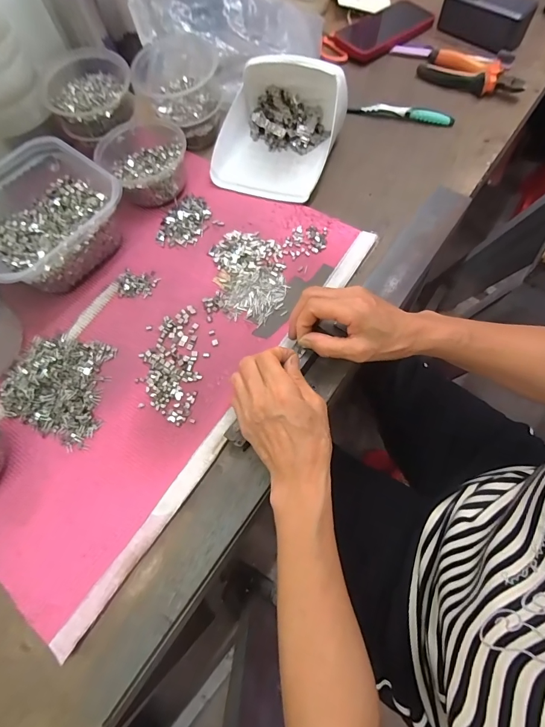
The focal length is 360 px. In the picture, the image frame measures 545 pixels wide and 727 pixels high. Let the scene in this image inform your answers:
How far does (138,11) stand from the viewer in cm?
54.9

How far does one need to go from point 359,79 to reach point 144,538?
718 mm

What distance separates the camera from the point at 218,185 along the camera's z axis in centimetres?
49.8

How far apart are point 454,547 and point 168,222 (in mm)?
489

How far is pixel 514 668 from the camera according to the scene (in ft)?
0.659

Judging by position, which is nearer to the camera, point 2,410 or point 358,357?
point 358,357

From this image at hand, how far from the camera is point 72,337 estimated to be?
42.6 centimetres

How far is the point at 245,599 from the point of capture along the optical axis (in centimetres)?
90.9

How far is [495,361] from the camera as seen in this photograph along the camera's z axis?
1.143ft

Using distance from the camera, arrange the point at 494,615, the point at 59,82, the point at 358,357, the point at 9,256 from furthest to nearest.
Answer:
the point at 59,82
the point at 9,256
the point at 358,357
the point at 494,615

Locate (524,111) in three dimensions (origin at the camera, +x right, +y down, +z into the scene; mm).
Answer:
(363, -364, 526)

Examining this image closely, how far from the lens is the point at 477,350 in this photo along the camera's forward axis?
13.64 inches

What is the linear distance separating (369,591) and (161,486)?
32.2cm

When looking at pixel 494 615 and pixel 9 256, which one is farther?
pixel 9 256

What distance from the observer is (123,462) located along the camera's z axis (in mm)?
370

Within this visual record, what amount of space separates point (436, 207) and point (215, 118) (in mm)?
335

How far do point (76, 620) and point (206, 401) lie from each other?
0.720ft

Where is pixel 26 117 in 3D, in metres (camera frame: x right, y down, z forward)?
(-0.330, -0.330, 0.489)

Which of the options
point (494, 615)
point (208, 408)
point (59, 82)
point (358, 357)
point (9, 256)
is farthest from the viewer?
point (59, 82)

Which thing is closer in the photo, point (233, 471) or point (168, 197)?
point (233, 471)

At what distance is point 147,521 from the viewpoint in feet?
1.130

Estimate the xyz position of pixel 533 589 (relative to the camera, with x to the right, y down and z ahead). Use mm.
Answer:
(171, 148, 238)

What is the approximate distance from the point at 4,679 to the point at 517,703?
15.43 inches
